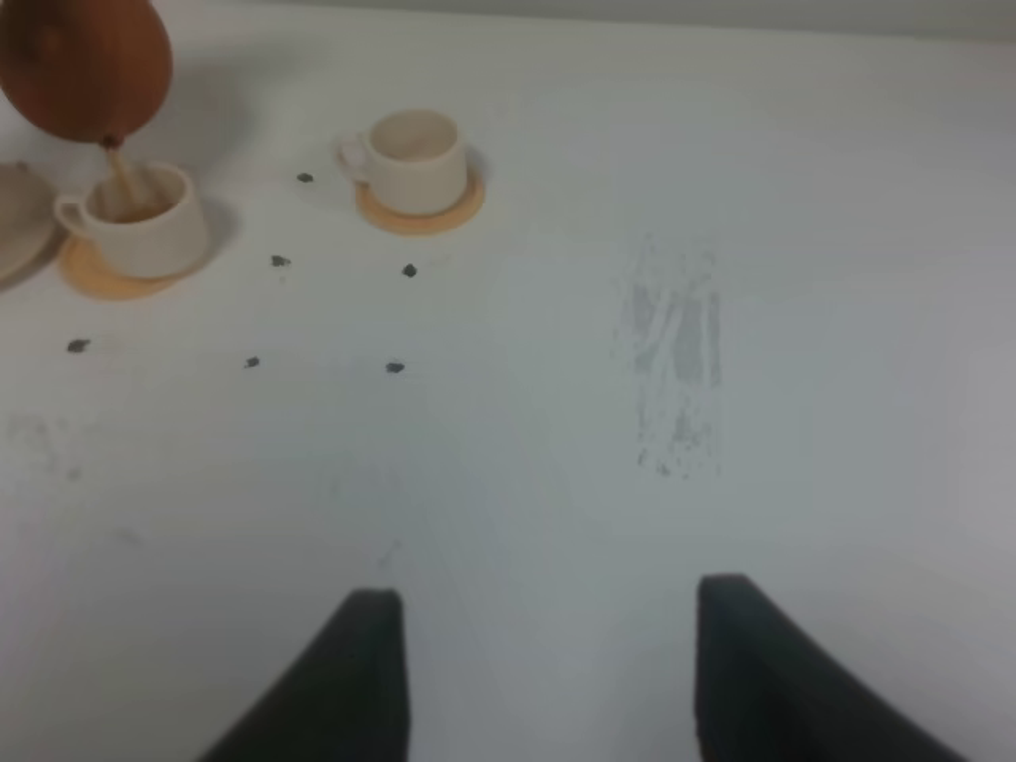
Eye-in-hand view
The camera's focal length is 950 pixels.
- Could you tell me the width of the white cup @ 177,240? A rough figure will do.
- 0.06 metres
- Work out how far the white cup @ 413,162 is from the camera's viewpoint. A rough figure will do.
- 0.50 metres
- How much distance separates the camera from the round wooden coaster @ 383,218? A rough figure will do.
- 0.54 metres
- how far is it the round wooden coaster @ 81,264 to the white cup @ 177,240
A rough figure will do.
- 0.06 metres
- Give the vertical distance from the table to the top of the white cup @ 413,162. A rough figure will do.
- 0.04 metres
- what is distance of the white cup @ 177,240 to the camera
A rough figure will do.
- 0.49 metres
